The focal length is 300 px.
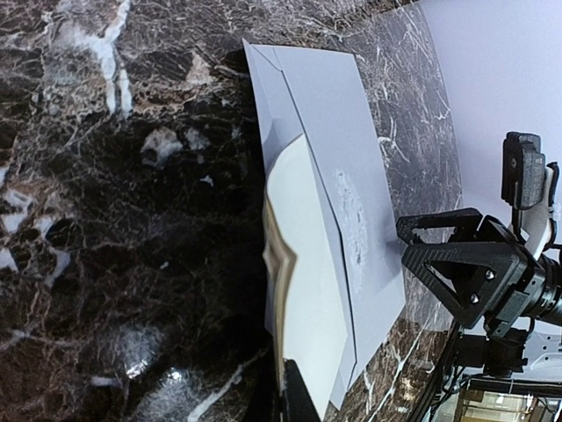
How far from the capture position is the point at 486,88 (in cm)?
51.1

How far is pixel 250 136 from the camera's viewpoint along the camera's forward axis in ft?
0.42

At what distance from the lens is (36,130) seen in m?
0.07

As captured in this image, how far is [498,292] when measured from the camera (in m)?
0.16

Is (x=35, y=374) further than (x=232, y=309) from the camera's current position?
No

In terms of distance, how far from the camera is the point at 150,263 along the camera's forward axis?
0.307ft

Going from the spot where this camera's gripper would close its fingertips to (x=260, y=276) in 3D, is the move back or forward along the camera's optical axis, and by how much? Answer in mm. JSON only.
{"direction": "forward", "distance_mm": 36}

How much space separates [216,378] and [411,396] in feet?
0.24

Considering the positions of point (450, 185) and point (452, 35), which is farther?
point (452, 35)

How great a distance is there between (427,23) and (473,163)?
32.4 cm

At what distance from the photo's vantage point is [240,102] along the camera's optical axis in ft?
0.41

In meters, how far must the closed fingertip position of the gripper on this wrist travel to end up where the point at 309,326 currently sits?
0.05

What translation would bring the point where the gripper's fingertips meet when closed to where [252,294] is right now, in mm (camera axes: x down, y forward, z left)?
(-19, 33, 11)

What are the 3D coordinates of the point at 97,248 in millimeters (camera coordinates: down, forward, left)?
(11, 81, 53)

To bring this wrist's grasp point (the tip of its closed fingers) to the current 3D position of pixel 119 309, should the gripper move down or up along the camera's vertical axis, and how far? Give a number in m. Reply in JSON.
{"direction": "up", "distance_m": 0.023}

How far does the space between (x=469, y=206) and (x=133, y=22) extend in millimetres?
706

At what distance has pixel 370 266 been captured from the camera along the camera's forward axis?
0.659ft

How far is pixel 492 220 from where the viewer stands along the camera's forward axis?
21.7 centimetres

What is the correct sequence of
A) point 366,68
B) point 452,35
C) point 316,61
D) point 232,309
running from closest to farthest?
point 232,309, point 316,61, point 366,68, point 452,35

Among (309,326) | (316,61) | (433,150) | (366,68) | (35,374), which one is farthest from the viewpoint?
(433,150)

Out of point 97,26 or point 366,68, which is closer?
point 97,26

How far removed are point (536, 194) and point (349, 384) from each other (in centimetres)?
19.1

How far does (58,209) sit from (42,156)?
0.053 ft

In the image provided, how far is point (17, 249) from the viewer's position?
0.06m

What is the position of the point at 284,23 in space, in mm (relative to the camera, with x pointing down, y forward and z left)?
(-108, 149, -6)

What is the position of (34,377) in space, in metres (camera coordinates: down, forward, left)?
(0.049, 0.060, 0.071)
